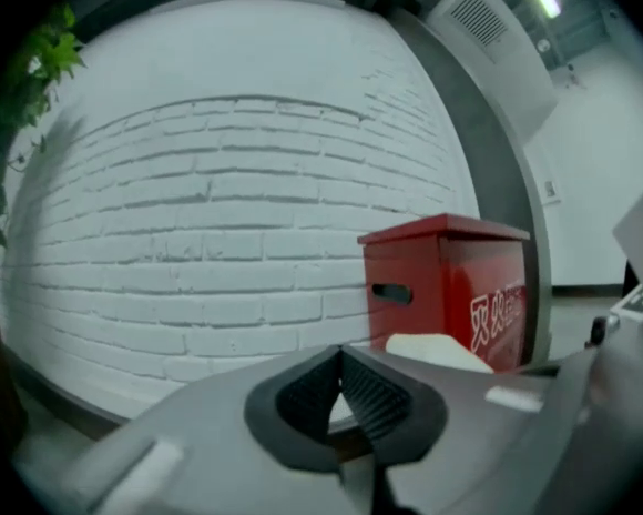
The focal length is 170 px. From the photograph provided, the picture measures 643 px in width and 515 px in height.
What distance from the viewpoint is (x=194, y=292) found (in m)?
0.29

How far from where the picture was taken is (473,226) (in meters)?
0.15

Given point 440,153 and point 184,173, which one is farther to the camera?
point 440,153

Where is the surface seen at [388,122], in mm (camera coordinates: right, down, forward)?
(218, -455, 451)

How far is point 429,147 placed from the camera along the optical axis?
491mm

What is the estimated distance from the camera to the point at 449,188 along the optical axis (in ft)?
1.62

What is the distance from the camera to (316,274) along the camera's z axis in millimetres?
353

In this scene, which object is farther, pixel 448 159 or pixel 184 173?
pixel 448 159

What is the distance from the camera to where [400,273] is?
0.740ft

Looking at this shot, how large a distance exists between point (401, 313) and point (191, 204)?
0.45 meters

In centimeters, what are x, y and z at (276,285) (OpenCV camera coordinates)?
(-9.1, 5.7, 33.0)

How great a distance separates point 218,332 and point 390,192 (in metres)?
0.53

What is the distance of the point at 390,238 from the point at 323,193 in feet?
0.69

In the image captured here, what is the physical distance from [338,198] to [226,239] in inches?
10.27

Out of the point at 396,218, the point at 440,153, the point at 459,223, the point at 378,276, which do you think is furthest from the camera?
the point at 440,153

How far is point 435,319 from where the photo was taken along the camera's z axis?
0.16m

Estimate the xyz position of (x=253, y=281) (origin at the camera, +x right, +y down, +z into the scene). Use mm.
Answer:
(-136, 47, 320)

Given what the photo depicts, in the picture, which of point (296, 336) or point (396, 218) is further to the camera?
point (396, 218)

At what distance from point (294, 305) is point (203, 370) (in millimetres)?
246

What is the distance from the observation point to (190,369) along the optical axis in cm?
26.4

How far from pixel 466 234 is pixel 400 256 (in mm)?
91

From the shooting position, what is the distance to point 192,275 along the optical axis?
290 mm

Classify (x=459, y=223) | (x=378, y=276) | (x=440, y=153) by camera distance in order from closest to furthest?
(x=459, y=223) → (x=378, y=276) → (x=440, y=153)
